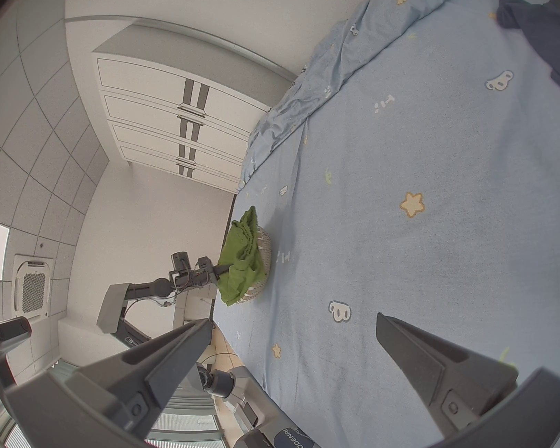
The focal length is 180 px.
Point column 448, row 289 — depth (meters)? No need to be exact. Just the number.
0.14
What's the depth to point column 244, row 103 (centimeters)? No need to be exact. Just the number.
117
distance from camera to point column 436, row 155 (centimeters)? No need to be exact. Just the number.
19
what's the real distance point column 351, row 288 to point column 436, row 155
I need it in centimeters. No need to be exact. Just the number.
24
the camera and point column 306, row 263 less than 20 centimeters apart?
no
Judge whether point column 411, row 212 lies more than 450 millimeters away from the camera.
no
